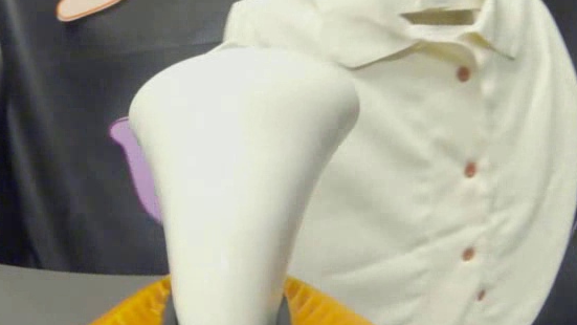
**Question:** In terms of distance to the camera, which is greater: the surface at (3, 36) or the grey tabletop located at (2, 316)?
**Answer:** surface at (3, 36)

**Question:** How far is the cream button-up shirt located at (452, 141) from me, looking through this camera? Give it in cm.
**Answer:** 29.1

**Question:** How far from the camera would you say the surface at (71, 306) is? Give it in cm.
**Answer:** 31.4

